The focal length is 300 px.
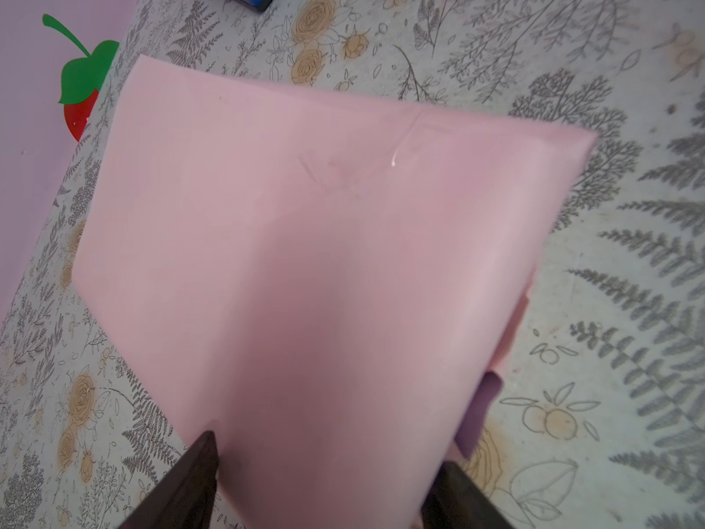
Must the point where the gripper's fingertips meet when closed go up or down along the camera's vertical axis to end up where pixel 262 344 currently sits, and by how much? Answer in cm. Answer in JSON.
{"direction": "up", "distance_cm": 3.2}

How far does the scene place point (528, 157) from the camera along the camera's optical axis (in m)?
0.07

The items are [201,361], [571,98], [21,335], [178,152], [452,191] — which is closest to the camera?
[452,191]

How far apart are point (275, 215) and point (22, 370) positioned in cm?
43.0

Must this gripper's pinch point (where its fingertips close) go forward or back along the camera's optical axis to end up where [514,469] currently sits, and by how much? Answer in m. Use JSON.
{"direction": "forward", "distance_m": 0.036}

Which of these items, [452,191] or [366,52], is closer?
[452,191]

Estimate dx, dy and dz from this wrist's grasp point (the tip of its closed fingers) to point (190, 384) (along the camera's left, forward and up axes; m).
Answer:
(0.047, 0.008, 0.014)

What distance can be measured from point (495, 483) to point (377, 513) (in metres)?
0.09

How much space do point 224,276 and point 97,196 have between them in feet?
0.39

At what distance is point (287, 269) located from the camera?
0.09m

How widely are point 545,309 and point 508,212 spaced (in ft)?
0.30

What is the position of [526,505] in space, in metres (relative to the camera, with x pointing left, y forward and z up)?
(-0.068, 0.122, -0.090)

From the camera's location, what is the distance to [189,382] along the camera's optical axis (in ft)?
0.33

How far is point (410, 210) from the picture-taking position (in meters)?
0.07

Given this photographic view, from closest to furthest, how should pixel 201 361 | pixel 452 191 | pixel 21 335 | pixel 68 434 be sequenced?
pixel 452 191
pixel 201 361
pixel 68 434
pixel 21 335

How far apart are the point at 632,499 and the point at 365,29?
267mm

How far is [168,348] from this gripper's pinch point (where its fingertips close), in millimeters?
68

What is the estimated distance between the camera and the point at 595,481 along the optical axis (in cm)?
11.8

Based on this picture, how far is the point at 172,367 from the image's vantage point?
4.14 inches

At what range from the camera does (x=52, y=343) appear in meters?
0.28

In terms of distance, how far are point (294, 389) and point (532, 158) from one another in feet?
0.25

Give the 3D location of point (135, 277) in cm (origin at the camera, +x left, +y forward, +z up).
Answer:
(10.1, 12.7, -0.6)

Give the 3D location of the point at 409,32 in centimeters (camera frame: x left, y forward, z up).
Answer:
(-3.5, 20.0, 13.7)

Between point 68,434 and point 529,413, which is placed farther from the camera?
point 68,434

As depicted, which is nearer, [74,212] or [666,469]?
[666,469]

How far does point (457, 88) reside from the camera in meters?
0.18

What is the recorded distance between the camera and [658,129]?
0.461 ft
